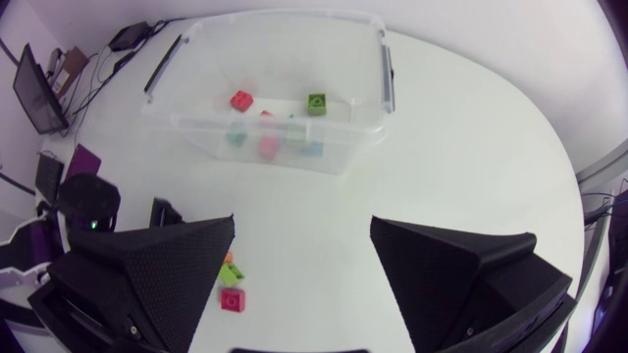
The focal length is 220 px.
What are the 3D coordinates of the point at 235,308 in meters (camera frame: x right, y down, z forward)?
(-0.101, 0.210, 0.268)

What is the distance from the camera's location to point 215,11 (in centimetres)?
56.7

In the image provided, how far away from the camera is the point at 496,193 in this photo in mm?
300

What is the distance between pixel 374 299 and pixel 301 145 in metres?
0.242

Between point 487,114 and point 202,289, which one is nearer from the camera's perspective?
point 202,289

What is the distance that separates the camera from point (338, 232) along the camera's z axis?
31.3cm

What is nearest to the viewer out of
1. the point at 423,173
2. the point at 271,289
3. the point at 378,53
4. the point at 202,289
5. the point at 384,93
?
the point at 202,289

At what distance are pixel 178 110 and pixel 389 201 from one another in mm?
342

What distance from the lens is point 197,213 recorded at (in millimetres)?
342

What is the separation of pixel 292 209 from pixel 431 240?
0.284 metres

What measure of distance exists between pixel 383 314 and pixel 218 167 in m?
0.359

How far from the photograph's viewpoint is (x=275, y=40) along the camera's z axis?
0.289 m

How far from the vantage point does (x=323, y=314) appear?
0.886 ft

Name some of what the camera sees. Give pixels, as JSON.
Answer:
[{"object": "clear container", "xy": [386, 73]}]

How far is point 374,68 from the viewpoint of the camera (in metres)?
0.249

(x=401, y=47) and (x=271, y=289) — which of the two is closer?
(x=271, y=289)

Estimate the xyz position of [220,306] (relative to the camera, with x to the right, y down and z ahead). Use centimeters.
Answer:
(-13.4, 22.3, 28.3)

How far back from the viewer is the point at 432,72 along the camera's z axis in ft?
1.335
